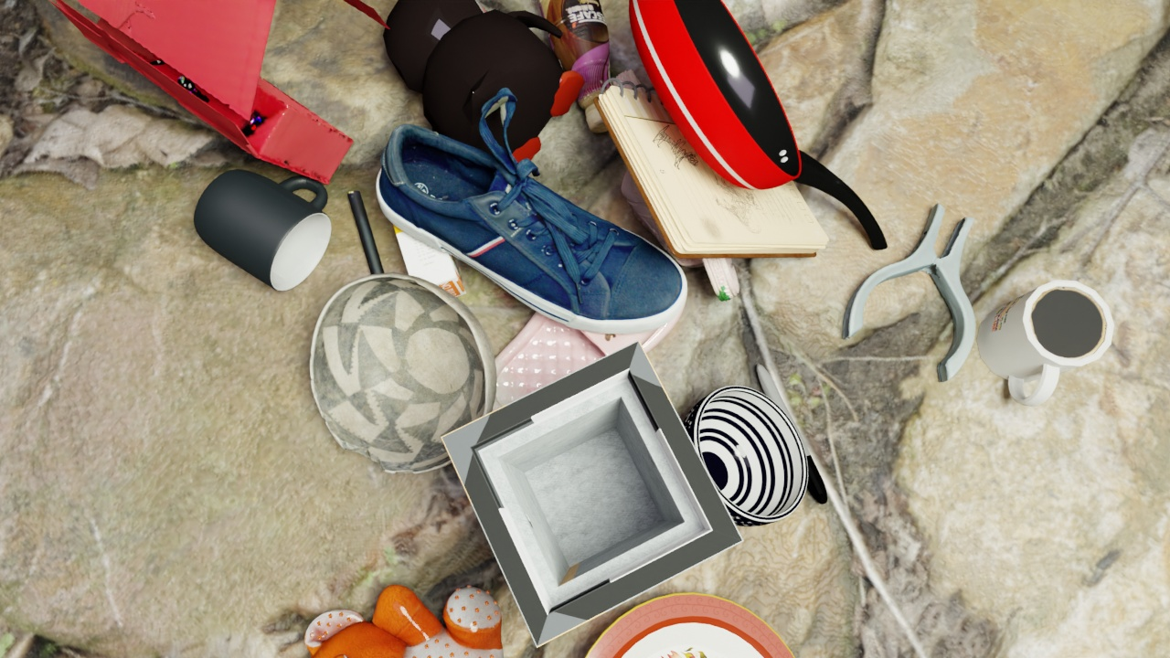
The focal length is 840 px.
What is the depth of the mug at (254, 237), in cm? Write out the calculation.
Opposite edges: (195, 229), (331, 229)
True span across the line of sight ≈ 13.0 cm
Span in pixels = 331 − 195 = 136 px
Distance = focal length × true span ÷ span in pixels = 840 × 13.0 ÷ 136 = 80.3 cm
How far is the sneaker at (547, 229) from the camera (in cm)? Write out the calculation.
Opposite edges: (414, 125), (617, 334)
True span across the line of sight ≈ 24.7 cm
Span in pixels = √((617 − 414)² + (334 − 125)²) = 291 px
Distance = focal length × true span ÷ span in pixels = 840 × 24.7 ÷ 291 = 71.3 cm
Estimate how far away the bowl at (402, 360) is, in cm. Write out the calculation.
Opposite edges: (402, 274), (402, 473)
True span across the line of sight ≈ 17.7 cm
Span in pixels = 473 − 274 = 199 px
Distance = focal length × true span ÷ span in pixels = 840 × 17.7 ÷ 199 = 74.7 cm
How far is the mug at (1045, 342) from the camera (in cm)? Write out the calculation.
Opposite edges: (996, 375), (1099, 294)
True span across the line of sight ≈ 11.5 cm
Span in pixels = √((1099 − 996)² + (375 − 294)²) = 131 px
Distance = focal length × true span ÷ span in pixels = 840 × 11.5 ÷ 131 = 73.7 cm
